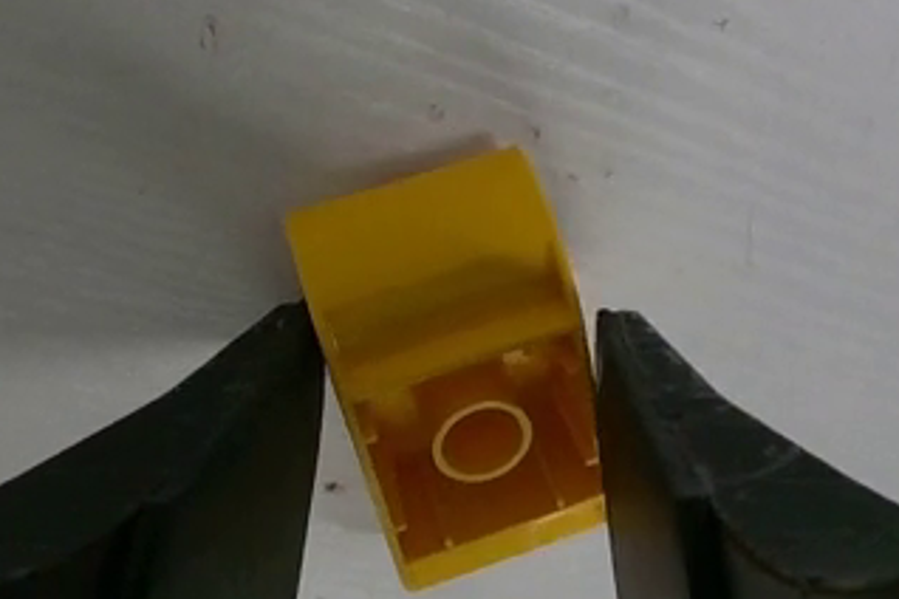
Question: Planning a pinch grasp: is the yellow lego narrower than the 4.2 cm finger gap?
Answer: yes

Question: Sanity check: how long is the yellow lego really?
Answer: approx. 5.4 cm

